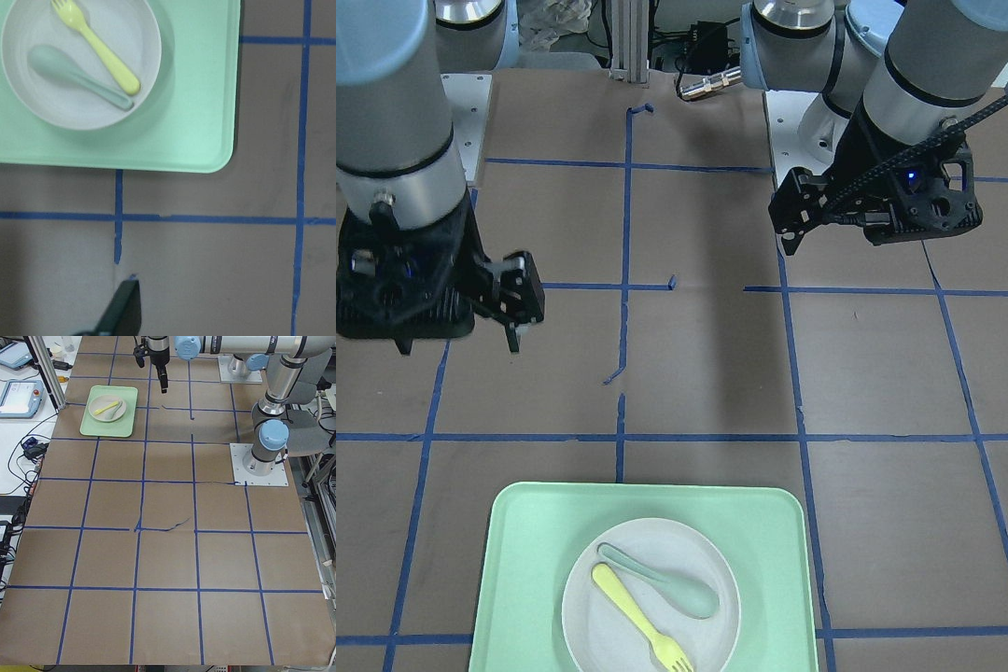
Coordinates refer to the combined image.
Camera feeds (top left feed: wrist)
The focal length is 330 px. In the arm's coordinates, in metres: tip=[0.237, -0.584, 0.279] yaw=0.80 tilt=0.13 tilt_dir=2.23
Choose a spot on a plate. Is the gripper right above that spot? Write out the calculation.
Plate: pixel (134, 36)
Spot straight below the gripper: (220, 217)
Error right in the picture ~ -0.105 m
Error up in the picture ~ 0.239 m
Picture right, in the arm's axes = (cos(yaw), sin(yaw)) = (cos(0.80), sin(0.80)) = (0.697, 0.717)
Picture up, in the arm's axes = (-sin(yaw), cos(yaw)) = (-0.717, 0.697)
Move = error right * picture right + error up * picture up = -0.105 * (0.697, 0.717) + 0.239 * (-0.717, 0.697) = (-0.245, 0.091) m
Goal = tip + move = (0.237, -0.584) + (-0.245, 0.091) = (-0.008, -0.493) m
Length of the move = sqrt((-0.245)**2 + 0.091**2) = 0.261 m
Lined up (within 0.02 m)? 0.261 >= 0.02, so no
